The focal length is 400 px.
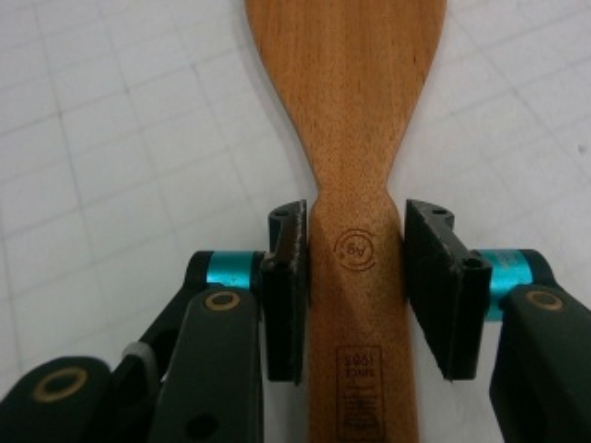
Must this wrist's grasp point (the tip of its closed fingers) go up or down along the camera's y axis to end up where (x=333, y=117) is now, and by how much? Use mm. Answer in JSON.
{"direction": "up", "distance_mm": 36}

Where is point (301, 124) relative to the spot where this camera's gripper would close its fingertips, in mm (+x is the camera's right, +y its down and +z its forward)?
(-13, -34, 4)

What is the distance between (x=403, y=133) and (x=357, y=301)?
54 mm

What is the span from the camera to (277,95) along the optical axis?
0.423 ft

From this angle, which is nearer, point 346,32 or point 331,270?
point 331,270

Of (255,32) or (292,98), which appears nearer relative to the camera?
(292,98)

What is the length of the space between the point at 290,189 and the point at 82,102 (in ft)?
0.27

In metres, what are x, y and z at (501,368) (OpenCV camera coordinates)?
(0.035, 0.025, 0.066)

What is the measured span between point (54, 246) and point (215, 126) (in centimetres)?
6.1

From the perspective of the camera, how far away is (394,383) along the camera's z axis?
0.269 feet

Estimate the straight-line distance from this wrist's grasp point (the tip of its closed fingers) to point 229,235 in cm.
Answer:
3.5

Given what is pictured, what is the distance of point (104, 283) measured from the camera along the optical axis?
0.12 meters

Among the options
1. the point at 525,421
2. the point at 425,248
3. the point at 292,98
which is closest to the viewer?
the point at 525,421

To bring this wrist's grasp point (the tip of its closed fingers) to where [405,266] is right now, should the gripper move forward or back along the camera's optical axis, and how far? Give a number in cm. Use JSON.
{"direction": "back", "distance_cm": 1.9}

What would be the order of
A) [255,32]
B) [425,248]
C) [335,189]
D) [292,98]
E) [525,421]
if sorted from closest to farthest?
[525,421]
[425,248]
[335,189]
[292,98]
[255,32]

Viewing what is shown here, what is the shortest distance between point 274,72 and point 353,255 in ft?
0.23

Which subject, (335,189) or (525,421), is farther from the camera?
(335,189)

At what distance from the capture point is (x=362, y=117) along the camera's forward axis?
0.364 feet

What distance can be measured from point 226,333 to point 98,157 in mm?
99

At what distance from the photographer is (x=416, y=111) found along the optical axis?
12.7 centimetres

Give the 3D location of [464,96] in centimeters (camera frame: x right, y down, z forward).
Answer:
(5.7, -4.2, 13.2)

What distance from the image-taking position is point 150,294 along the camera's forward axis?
114 millimetres

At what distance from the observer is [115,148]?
0.442ft

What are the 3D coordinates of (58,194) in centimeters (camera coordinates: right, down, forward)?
(-7.4, -0.8, 13.0)

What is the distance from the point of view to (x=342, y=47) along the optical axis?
127mm

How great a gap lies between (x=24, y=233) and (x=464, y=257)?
0.12 m

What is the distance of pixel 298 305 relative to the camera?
7.4cm
